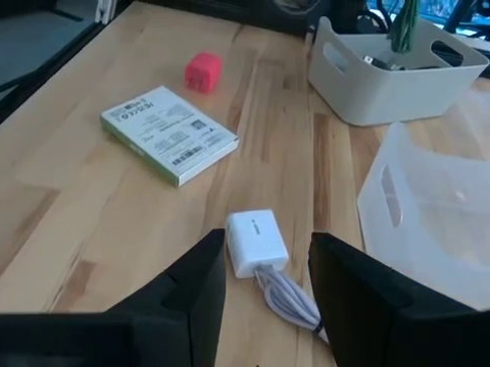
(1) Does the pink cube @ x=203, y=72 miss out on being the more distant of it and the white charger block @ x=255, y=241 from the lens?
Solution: No.
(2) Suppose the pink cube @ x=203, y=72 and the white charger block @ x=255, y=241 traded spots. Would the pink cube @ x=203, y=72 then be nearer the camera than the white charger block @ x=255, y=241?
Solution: Yes.
